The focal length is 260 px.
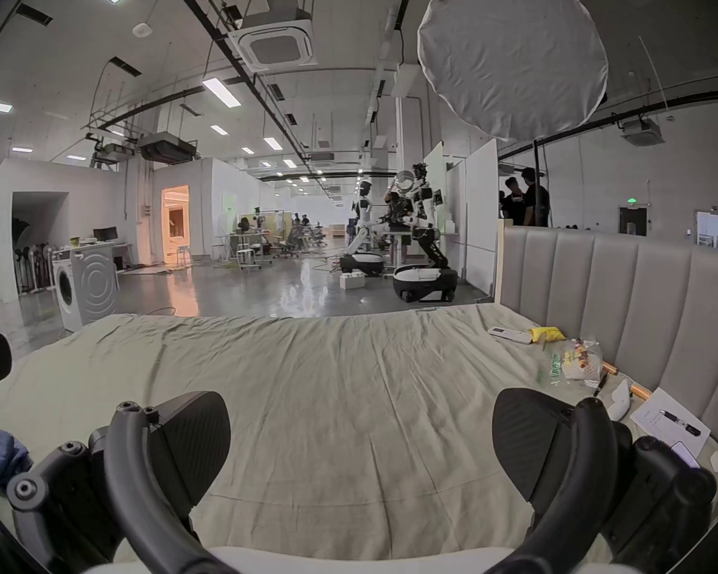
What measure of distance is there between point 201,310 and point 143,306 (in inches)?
43.49

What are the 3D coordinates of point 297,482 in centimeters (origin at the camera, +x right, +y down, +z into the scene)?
(-9.1, 29.0, 30.3)

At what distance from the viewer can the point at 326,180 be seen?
6.990 metres

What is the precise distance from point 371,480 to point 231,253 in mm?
7168

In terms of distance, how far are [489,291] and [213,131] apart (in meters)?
8.217

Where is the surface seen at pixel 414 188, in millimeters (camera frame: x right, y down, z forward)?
(623, -1103, 2698)

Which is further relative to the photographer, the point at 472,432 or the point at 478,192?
the point at 478,192

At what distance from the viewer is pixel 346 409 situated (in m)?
0.482

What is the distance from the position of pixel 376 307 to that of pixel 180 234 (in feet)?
22.108

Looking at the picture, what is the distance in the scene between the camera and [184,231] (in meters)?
6.249

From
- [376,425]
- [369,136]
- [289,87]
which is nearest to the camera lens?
[376,425]

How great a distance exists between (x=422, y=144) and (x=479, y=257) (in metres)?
3.987

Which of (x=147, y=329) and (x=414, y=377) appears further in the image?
(x=147, y=329)

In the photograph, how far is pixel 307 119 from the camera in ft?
22.175

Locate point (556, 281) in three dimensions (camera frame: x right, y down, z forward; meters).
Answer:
(0.649, -0.010, 0.686)

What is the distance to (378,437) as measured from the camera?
1.317 feet

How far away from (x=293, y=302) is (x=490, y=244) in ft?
7.960

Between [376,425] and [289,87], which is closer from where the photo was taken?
[376,425]

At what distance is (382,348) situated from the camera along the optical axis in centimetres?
73.9

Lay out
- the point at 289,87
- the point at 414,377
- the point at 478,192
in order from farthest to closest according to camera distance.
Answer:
1. the point at 289,87
2. the point at 478,192
3. the point at 414,377

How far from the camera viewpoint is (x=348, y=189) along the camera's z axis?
7.025 metres

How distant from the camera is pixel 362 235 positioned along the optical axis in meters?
4.078

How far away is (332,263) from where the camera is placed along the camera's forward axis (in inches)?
205.95
